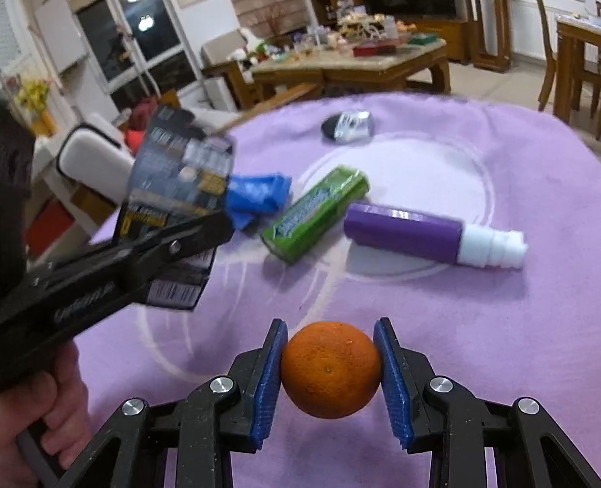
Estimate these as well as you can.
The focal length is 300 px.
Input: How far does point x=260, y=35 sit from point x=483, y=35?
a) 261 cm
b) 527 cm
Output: a) 261 cm
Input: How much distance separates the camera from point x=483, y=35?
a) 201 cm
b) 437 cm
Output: a) 201 cm
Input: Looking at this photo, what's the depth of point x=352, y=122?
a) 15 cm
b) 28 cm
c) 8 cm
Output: b) 28 cm
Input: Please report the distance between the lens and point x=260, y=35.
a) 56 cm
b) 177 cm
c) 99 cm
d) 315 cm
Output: d) 315 cm
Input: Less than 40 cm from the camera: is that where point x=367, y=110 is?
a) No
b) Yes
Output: b) Yes
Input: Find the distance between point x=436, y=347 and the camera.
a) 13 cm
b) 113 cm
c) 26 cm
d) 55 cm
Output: a) 13 cm
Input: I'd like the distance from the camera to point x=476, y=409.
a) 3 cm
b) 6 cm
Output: b) 6 cm
